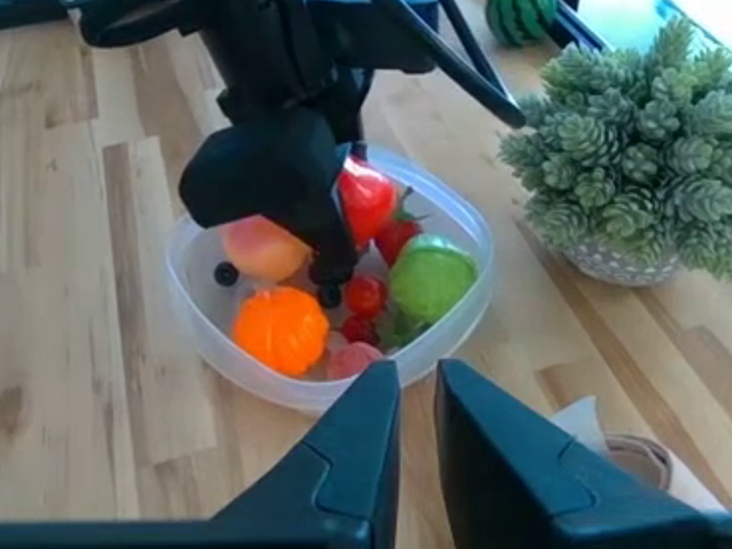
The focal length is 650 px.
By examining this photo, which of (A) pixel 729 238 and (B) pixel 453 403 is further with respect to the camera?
(A) pixel 729 238

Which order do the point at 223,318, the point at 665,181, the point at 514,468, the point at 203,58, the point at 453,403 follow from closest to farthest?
1. the point at 514,468
2. the point at 453,403
3. the point at 665,181
4. the point at 223,318
5. the point at 203,58

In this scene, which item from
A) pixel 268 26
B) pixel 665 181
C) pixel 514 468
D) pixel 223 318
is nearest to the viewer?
pixel 514 468

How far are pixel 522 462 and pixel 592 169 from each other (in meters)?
0.310

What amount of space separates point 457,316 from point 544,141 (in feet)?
0.367

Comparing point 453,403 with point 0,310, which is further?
point 0,310

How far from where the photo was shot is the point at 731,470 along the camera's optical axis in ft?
1.148

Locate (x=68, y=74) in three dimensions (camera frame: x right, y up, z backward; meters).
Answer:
(-0.284, 0.191, -0.610)

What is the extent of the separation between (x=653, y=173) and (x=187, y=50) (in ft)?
1.545

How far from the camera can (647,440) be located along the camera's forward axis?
1.164 feet

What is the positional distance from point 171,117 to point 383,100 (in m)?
0.188

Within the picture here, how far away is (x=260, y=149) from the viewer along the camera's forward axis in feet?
0.950

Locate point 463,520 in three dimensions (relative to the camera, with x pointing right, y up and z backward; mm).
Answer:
(13, -33, -87)

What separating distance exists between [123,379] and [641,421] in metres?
0.304

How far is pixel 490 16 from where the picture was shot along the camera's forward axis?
646 mm

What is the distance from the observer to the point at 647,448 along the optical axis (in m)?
0.353

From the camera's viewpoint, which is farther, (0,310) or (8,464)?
(0,310)

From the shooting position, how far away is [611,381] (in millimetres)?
387

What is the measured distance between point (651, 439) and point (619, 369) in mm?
46

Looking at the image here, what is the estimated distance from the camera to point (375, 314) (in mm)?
399

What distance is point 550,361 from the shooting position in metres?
0.397

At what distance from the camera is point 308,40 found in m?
0.302

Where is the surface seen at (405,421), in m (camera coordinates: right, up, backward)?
(0.022, -0.083, -0.364)
